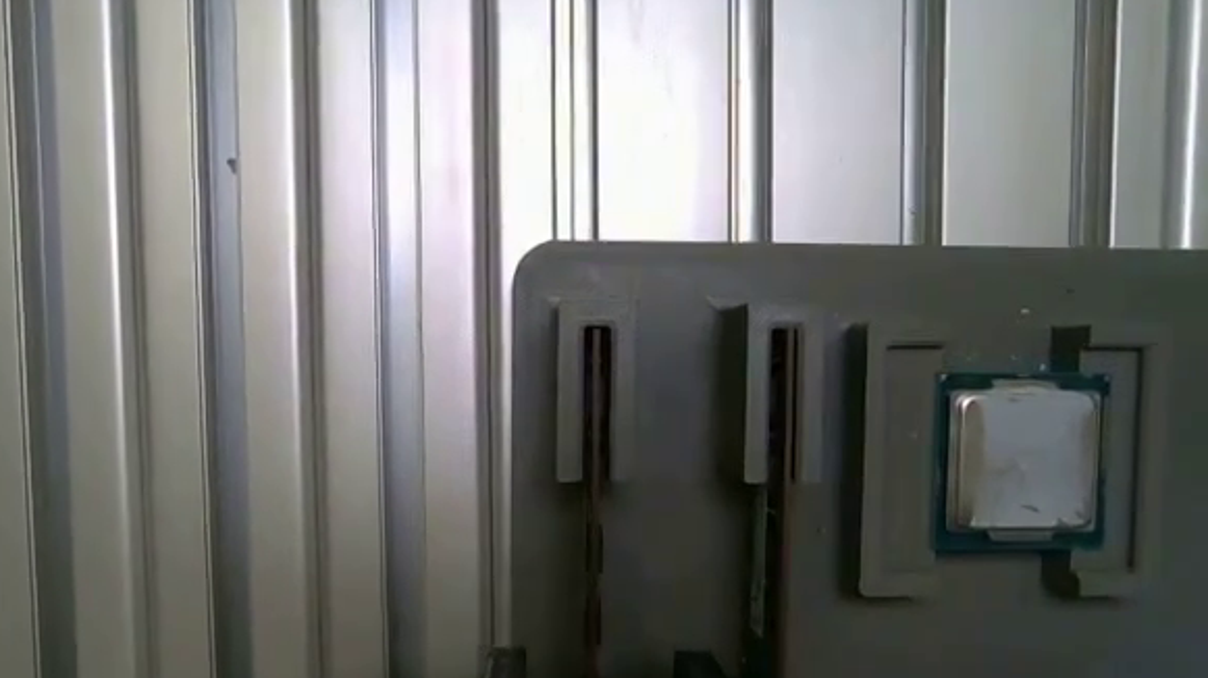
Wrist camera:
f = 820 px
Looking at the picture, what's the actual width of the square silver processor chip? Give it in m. Somewhere near 0.032 m.
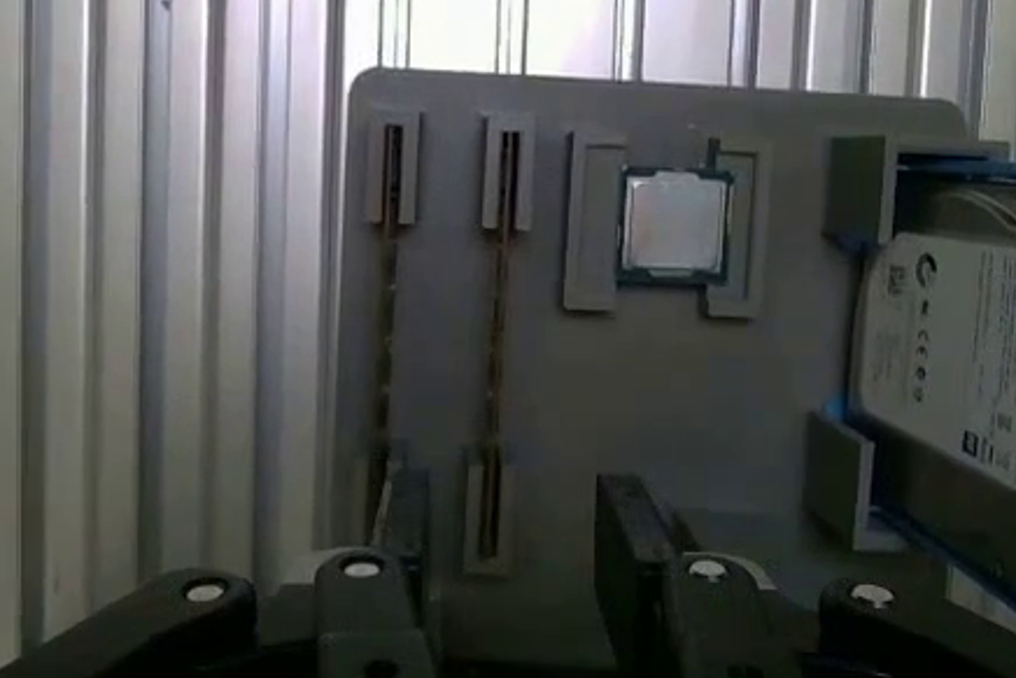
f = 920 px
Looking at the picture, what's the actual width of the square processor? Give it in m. Somewhere near 0.034 m.
